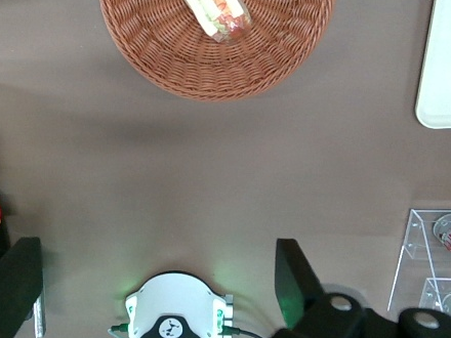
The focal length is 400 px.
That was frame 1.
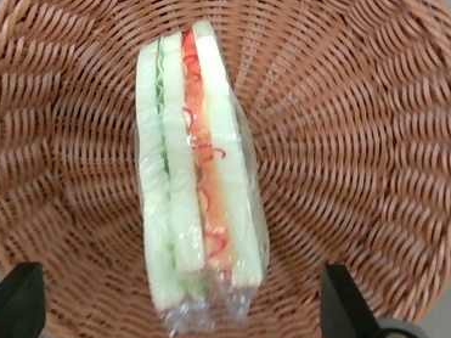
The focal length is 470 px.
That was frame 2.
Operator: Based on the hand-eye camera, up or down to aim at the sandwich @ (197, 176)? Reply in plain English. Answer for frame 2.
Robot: Should be up.
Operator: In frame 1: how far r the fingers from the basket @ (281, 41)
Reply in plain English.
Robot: Around 43.6 centimeters to the basket @ (281, 41).
